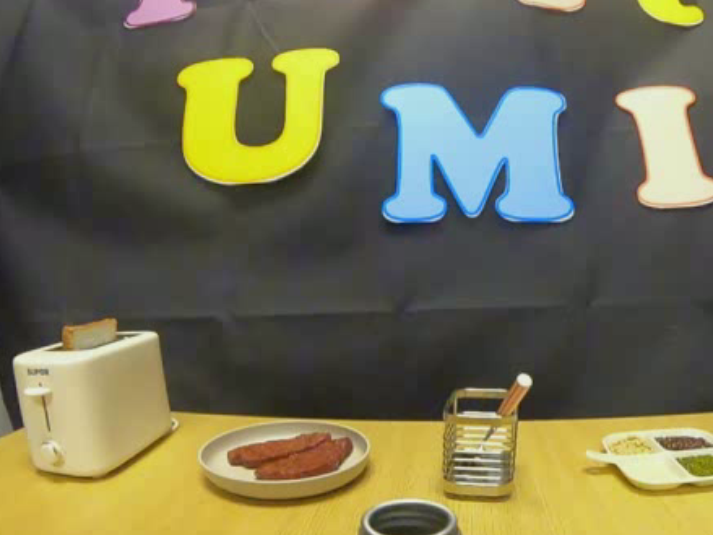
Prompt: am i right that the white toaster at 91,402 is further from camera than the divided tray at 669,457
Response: yep

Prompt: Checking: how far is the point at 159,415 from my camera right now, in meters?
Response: 0.687

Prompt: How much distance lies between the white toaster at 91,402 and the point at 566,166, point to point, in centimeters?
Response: 81.3

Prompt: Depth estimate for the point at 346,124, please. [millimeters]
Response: 937

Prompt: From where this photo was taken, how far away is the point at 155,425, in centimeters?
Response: 66.9

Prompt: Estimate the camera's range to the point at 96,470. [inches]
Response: 21.2

